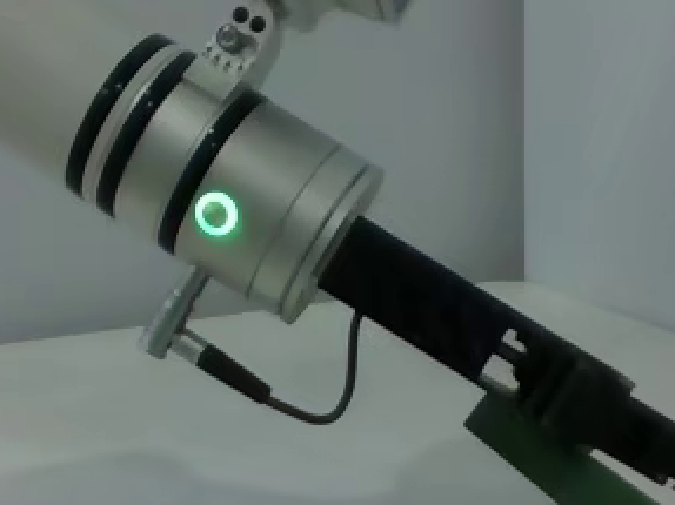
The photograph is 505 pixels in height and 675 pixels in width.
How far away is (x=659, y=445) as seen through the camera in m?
0.396

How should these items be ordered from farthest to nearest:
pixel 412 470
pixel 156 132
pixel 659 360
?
pixel 659 360 → pixel 412 470 → pixel 156 132

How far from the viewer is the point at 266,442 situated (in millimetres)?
599

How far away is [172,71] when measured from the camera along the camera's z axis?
0.390 meters

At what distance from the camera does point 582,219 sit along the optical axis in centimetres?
82.4

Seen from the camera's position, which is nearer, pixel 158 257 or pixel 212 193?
pixel 212 193

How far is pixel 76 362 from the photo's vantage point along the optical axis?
70.7 cm

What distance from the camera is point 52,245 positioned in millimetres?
755

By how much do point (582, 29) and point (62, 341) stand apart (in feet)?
1.088

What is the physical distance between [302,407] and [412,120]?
0.866 ft

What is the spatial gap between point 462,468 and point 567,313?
0.255 m

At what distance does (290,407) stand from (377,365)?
0.122 meters

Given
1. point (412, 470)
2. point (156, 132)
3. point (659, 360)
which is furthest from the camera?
point (659, 360)

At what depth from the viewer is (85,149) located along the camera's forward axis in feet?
1.267

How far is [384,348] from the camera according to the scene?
28.96 inches

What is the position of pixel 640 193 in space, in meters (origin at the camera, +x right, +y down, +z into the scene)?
(0.163, -0.031, 0.773)

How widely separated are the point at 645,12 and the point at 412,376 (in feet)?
0.748

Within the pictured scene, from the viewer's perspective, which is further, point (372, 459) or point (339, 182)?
point (372, 459)

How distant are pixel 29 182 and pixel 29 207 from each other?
1.4cm

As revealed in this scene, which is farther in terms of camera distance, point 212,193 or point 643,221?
point 643,221

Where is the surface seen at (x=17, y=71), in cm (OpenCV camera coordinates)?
(-8.6, -4.9, 38.4)

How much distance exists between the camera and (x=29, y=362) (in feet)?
2.319

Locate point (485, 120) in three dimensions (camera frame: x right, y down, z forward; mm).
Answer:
(90, -80, 878)
